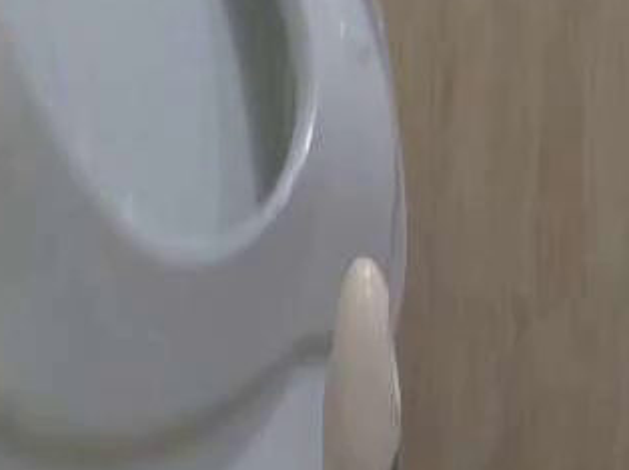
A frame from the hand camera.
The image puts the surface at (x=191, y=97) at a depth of forty-four centimetres.
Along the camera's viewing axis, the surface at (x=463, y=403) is seventy-seven centimetres out.
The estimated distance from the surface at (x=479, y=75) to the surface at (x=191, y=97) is forty-five centimetres.
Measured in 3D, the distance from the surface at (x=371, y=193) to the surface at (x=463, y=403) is thirty-nine centimetres.
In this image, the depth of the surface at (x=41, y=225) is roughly twenty-seven centimetres.
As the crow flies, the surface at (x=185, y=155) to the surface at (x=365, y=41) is fourteen centimetres.
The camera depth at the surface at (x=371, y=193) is forty-five centimetres.
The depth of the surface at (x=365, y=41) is forty-seven centimetres.
